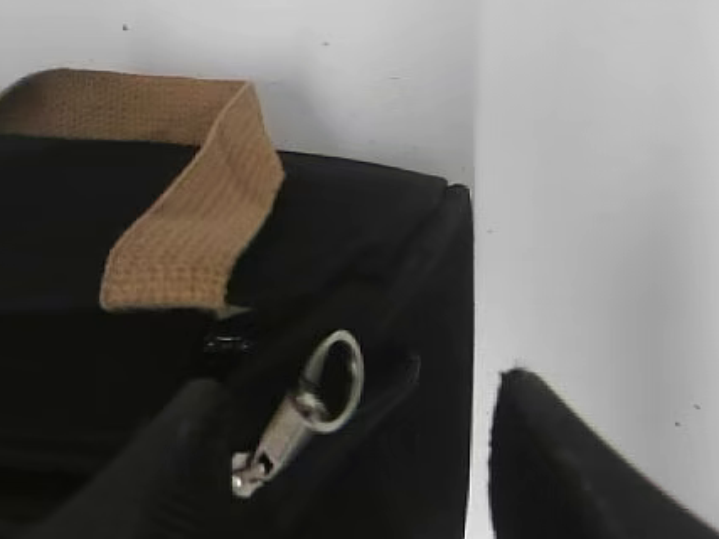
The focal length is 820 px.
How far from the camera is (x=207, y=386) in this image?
11.3cm

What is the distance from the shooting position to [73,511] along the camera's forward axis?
8.3 centimetres

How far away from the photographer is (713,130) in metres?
0.31

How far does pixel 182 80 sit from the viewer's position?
11.81 inches

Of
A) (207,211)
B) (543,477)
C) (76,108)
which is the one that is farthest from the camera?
(76,108)

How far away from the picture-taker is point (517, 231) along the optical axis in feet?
1.06

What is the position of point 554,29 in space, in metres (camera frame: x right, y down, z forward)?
(0.074, -0.091, 0.316)

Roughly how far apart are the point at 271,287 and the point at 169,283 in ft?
0.08

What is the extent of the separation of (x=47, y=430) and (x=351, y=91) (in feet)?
0.63

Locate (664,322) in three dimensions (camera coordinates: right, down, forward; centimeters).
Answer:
(11.8, 2.1, 31.9)

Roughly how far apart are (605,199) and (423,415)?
0.11 metres

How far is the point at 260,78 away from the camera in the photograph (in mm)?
336

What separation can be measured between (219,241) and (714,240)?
21.3cm

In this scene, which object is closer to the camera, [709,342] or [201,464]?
[201,464]

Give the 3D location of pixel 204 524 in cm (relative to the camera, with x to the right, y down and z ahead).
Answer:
(-2.0, 3.2, 10.5)

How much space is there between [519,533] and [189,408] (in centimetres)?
4.5

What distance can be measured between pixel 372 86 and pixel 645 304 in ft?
0.45

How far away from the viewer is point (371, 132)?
32.9 cm

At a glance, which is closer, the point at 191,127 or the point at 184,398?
the point at 184,398

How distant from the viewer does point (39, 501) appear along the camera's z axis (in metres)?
0.18

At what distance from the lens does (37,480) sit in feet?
0.60

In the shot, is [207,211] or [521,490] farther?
[207,211]

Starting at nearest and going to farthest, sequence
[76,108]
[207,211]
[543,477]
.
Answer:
1. [543,477]
2. [207,211]
3. [76,108]
